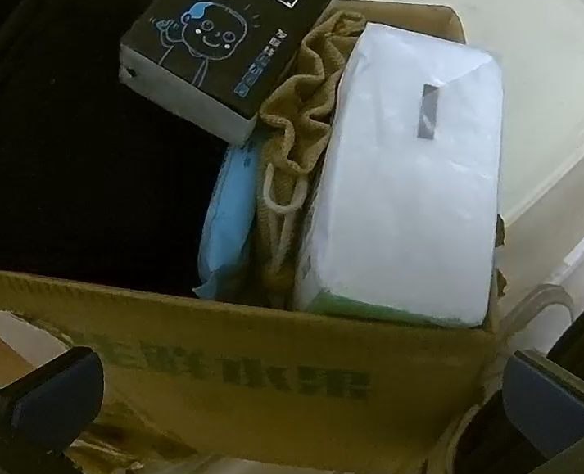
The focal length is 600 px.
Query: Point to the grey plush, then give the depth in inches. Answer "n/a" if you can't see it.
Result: n/a
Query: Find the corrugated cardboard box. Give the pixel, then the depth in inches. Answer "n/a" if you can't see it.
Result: column 233, row 367, 8.0 in
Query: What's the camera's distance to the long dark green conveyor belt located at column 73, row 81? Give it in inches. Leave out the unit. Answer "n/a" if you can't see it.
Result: n/a
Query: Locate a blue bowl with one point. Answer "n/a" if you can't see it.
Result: n/a
